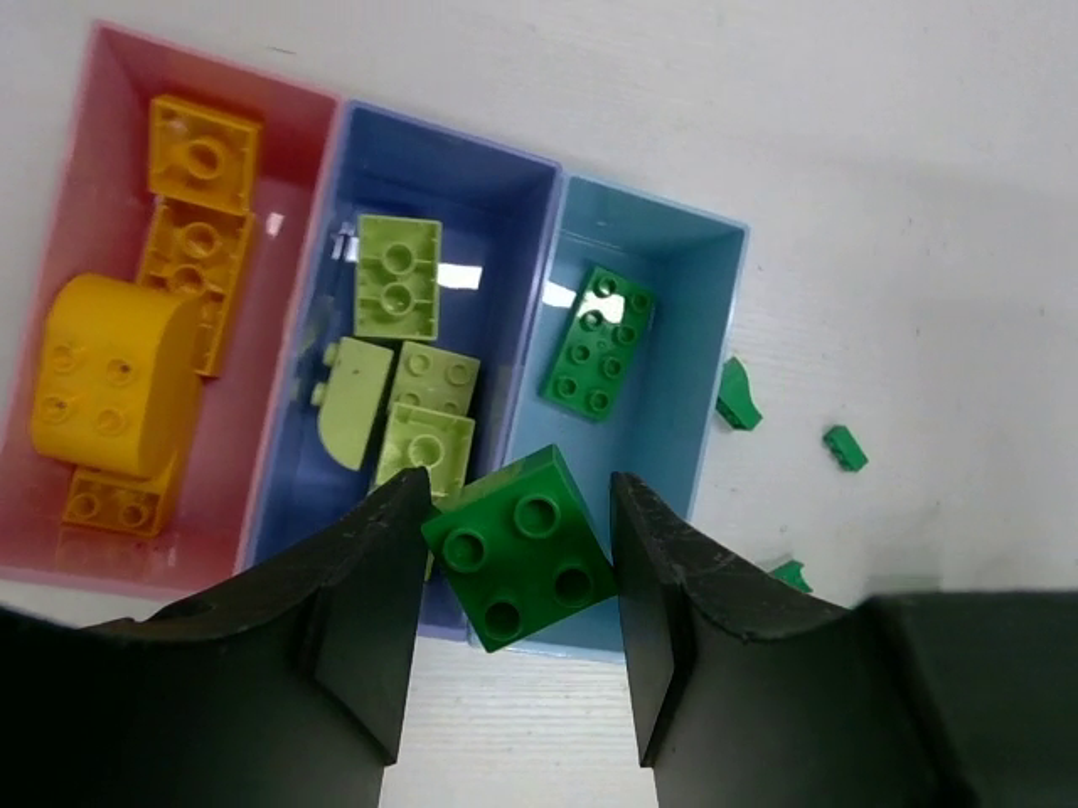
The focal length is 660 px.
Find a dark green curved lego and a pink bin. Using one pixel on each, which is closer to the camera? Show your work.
Dark green curved lego: pixel (839, 438), depth ≈ 33.2 cm
Pink bin: pixel (103, 202), depth ≈ 21.4 cm
Comparison: 21.4 < 33.2
Closer to the camera: pink bin
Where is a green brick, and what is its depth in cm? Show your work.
Location: (511, 539)
Opposite edges: (450, 583), (586, 518)
Size in the image = √((586 - 450)² + (583 - 518)²) = 151 px
Physical size ≈ 3.0 cm
Depth = focal length × physical size / size in the image = 660 × 3.0 / 151 = 13.1 cm
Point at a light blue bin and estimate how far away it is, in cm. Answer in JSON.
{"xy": [683, 251], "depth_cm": 28.3}
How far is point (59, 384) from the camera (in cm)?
19.8
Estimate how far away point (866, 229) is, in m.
0.341
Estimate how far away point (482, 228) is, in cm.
28.9
